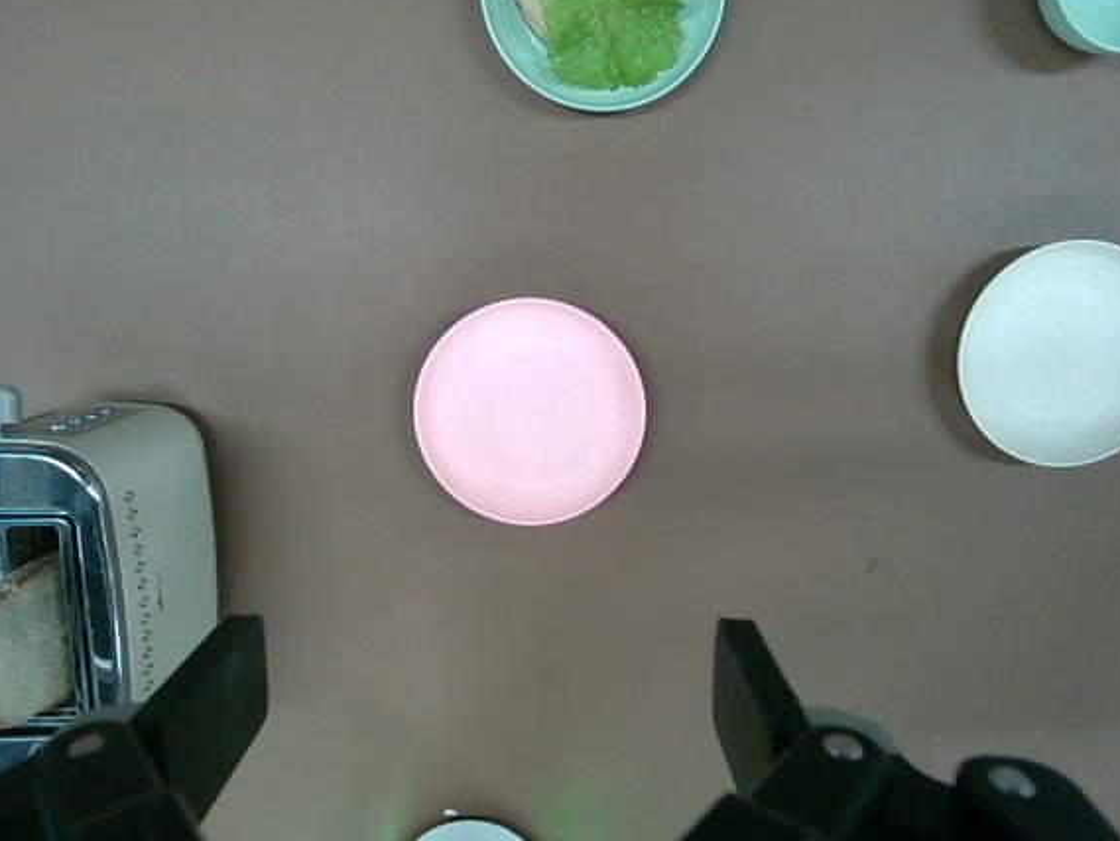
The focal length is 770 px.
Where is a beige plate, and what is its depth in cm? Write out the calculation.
Position in the image: (1063, 355)
Opposite edges: (1058, 243), (1058, 467)
Apparent size = 467 − 243 = 224 px
True size ≈ 19.4 cm
Depth = focal length × true size / apparent size = 770 × 19.4 / 224 = 66.7 cm
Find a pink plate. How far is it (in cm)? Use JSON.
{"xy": [528, 408], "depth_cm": 67.7}
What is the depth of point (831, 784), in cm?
9.7
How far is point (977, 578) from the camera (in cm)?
70.6
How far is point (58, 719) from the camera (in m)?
0.53
